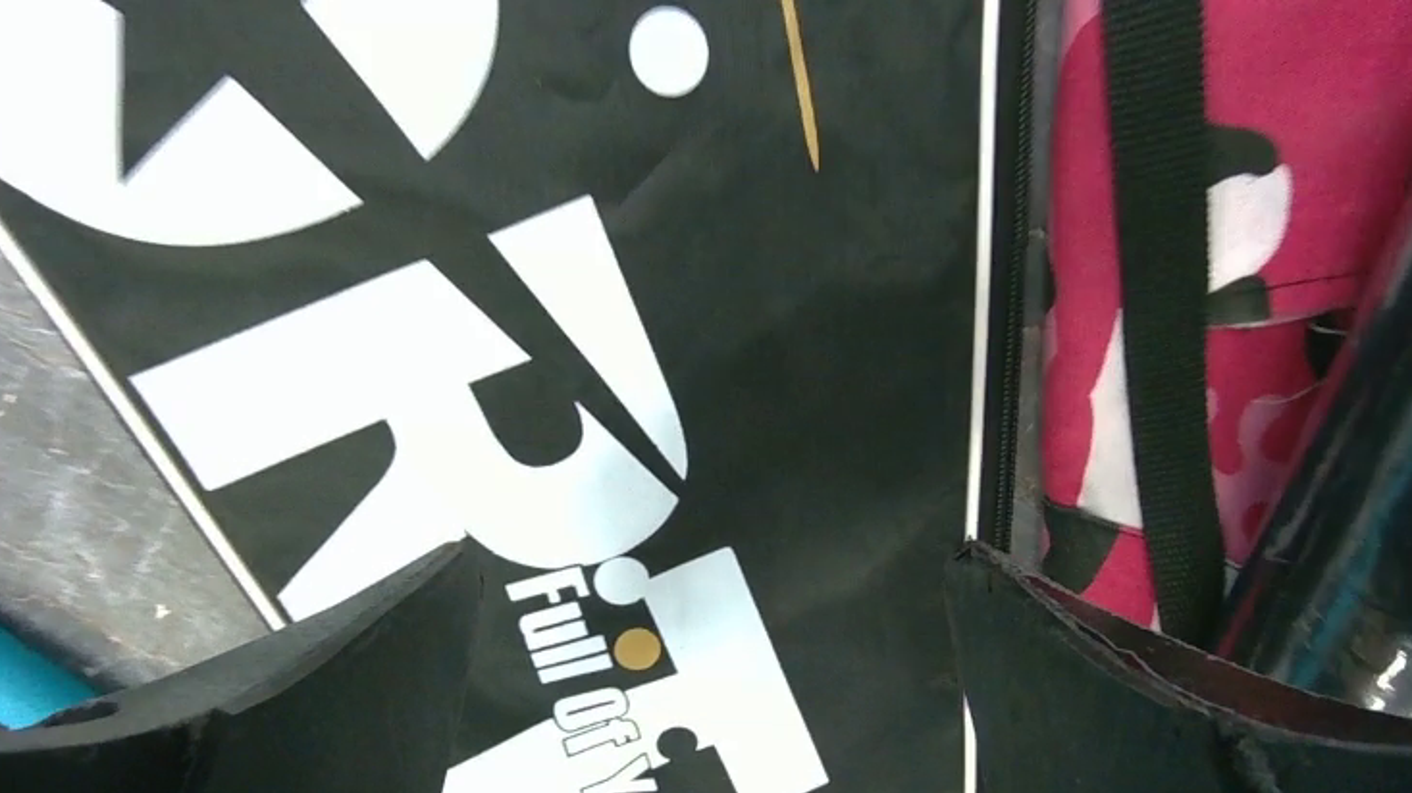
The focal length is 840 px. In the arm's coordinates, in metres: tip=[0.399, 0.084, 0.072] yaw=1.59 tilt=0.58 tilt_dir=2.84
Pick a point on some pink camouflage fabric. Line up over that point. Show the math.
Pink camouflage fabric: at (1258, 289)
Where the gripper would land: (670, 461)
Offset right in the image ≈ 0.134 m
Offset up in the image ≈ 0.039 m
Image right, in the arm's axes = (cos(yaw), sin(yaw)) = (cos(1.59), sin(1.59)) = (-0.019, 1.000)
Image up, in the arm's axes = (-sin(yaw), cos(yaw)) = (-1.000, -0.019)
Move = offset right × image right + offset up × image up = 0.134 × (-0.019, 1.000) + 0.039 × (-1.000, -0.019) = (-0.042, 0.133) m
Target = tip + move = (0.399, 0.084) + (-0.042, 0.133) = (0.357, 0.217) m
Distance to move = √((-0.042)² + 0.133²) = 0.139 m
Already lined up (within 0.02 m)? 0.139 ≥ 0.02, so no
